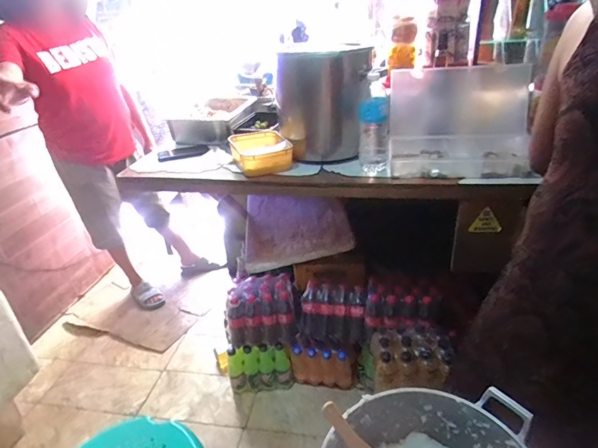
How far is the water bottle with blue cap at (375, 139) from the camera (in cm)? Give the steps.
Opposite edges: (374, 96), (373, 175)
Actual span ≈ 22.5 cm
Span in the image = √((374 - 373)² + (175 - 96)²) = 79 px
Focal length ≈ 400 px
Distance from the camera = focal length · actual span / span in the image = 400 · 22.5 / 79 = 113.9 cm
